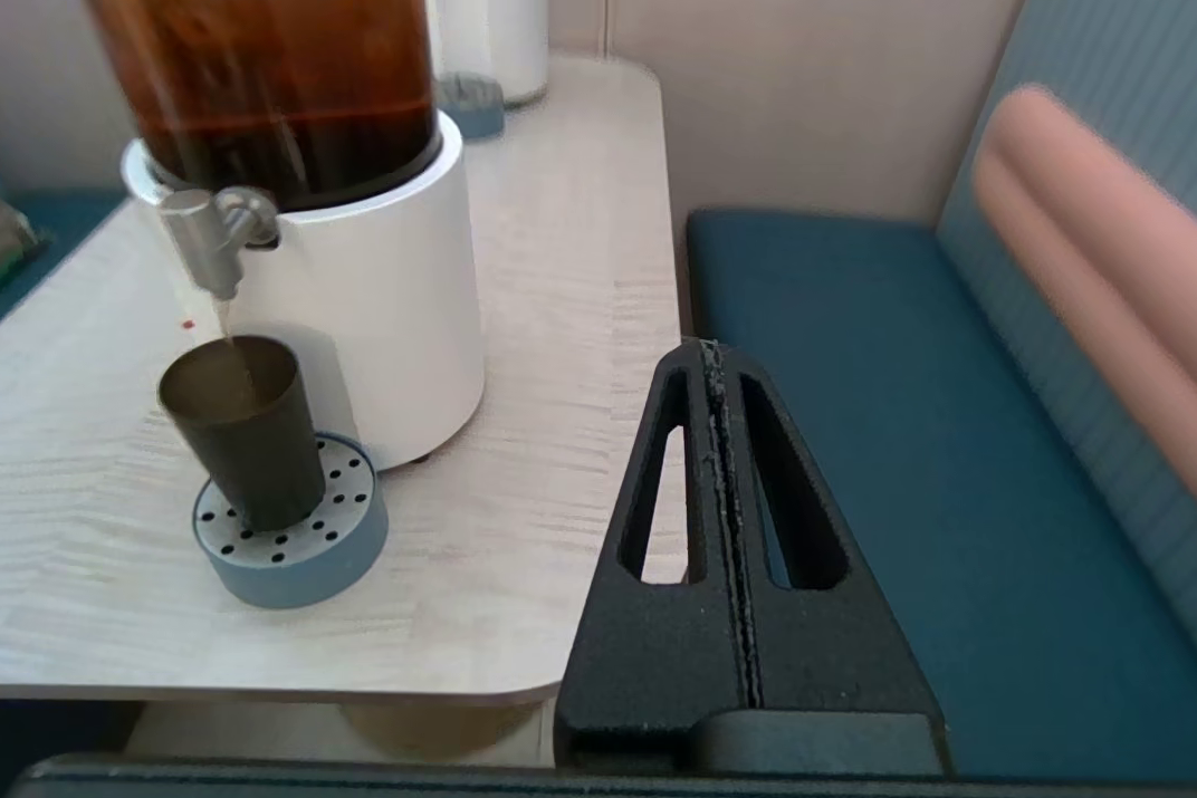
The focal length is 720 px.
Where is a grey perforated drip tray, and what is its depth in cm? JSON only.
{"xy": [291, 546], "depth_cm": 46.9}
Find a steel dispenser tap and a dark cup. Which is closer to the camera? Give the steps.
Steel dispenser tap: at (213, 233), depth ≈ 37.1 cm
Dark cup: at (241, 433), depth ≈ 41.1 cm
Comparison: 37.1 < 41.1
Closer: steel dispenser tap
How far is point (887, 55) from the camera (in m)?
1.364
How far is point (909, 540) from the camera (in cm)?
90.6
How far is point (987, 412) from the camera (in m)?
1.084
